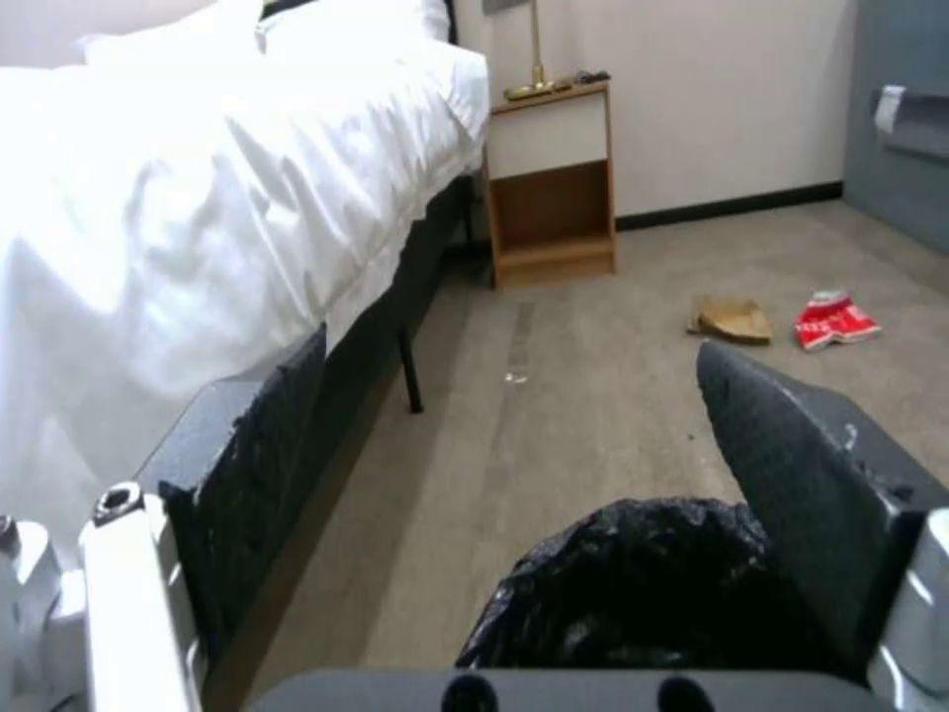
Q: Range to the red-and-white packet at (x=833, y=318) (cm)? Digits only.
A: 103.2
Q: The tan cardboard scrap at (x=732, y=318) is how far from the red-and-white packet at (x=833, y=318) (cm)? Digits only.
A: 20.0
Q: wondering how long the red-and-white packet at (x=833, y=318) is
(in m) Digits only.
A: 0.149
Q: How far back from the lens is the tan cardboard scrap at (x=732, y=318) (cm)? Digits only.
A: 109.2
